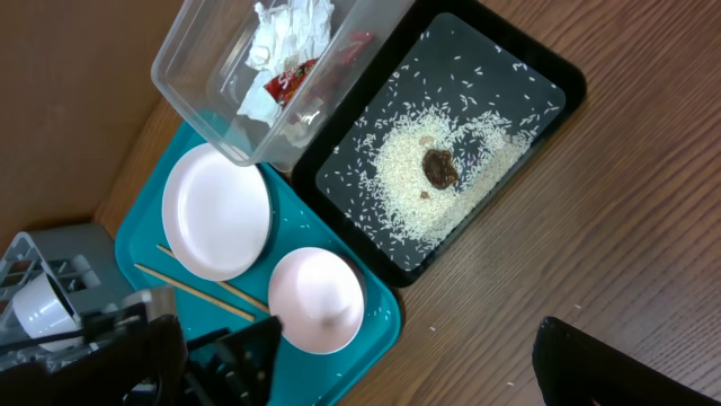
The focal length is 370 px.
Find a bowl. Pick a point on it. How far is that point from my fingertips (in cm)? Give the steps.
Where the fingertips would meet: pixel (356, 335), depth ~ 9.5 cm
Bowl: pixel (317, 300), depth ~ 45.6 cm
Forward = object depth - fingertip depth = 45.6 - 9.5 = 36.1 cm
Right of the fingertips ~ -5.0 cm
Down from the fingertips ~ 8.9 cm
Total distance = sqrt(forward**2 + right**2 + down**2) = sqrt(36.1**2 + (-5.0)**2 + 8.9**2) = 37.5 cm
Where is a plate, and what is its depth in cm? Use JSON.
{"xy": [216, 202], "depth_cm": 51.5}
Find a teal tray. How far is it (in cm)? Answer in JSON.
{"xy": [313, 378], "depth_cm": 46.7}
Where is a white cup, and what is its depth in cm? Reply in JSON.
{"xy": [41, 306], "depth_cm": 48.5}
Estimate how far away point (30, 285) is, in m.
0.499
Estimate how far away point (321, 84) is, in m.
0.373
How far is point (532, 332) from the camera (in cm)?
37.3
